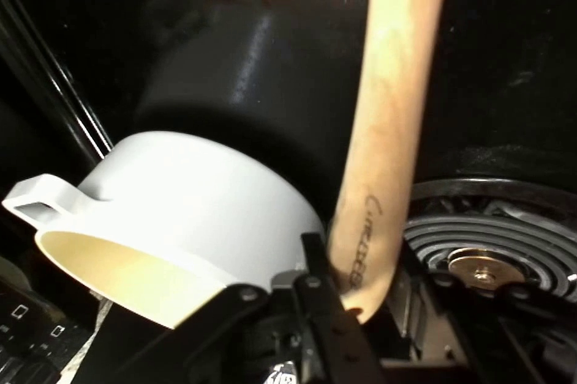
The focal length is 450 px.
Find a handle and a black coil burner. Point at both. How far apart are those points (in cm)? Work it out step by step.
Handle: at (365, 240), depth ≈ 14.5 cm
Black coil burner: at (501, 231), depth ≈ 32.3 cm
Gap across the image ≈ 13.4 cm
Depth gap = 32.3 - 14.5 = 17.8 cm
Straight-line distance = √(gap across the image² + depth gap²) = √(13.4² + 17.8²) = 22.3 cm
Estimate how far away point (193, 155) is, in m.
0.334
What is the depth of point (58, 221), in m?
0.318
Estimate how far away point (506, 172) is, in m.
0.289
